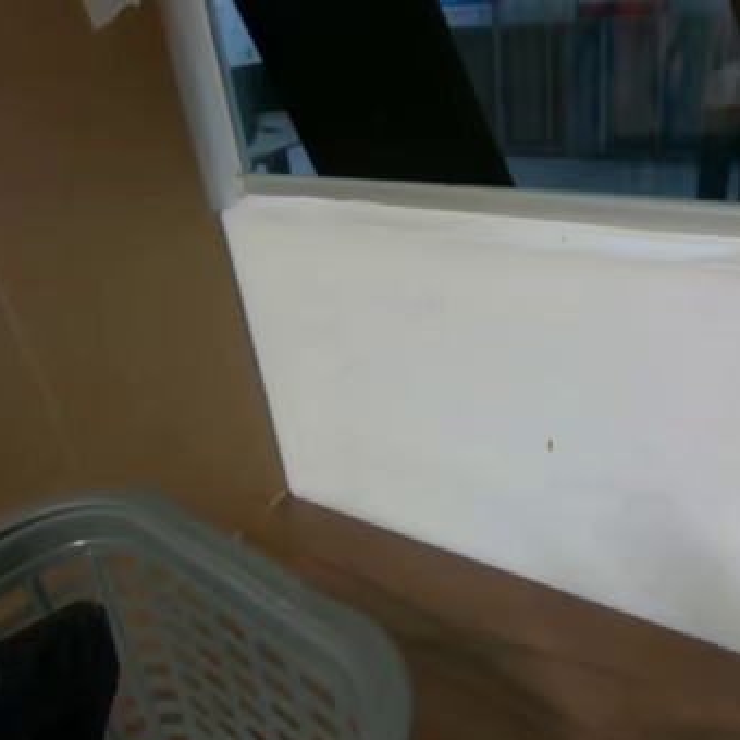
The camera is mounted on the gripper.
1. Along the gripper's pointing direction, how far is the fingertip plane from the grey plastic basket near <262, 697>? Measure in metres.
0.210 metres forward.
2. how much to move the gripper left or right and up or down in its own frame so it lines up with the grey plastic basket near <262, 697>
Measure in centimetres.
You'd move 10.3 centimetres to the left and 25.7 centimetres down.
